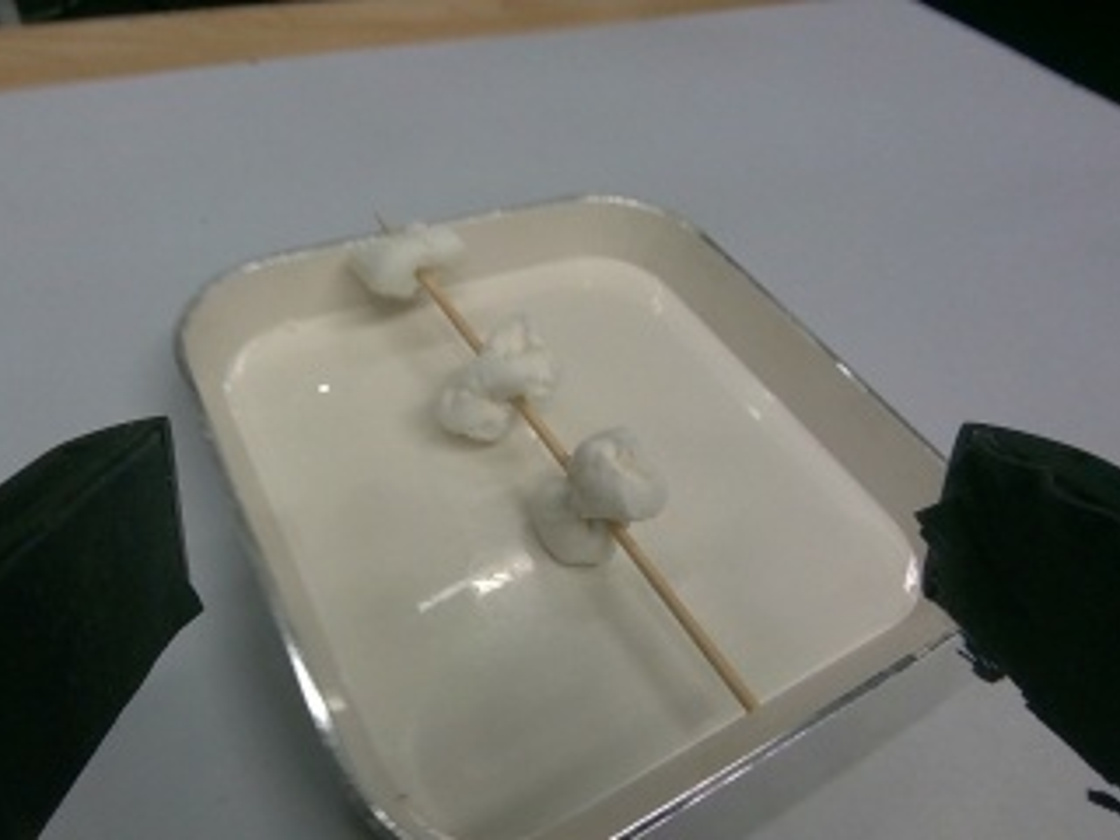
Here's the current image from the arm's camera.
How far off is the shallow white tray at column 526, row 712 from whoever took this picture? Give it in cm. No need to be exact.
approx. 14 cm
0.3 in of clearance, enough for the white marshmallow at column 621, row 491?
no
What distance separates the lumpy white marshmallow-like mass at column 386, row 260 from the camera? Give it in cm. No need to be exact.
approx. 20 cm
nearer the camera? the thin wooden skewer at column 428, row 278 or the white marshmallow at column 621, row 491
the white marshmallow
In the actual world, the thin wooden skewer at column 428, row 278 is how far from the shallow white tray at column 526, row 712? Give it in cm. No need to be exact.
approx. 11 cm
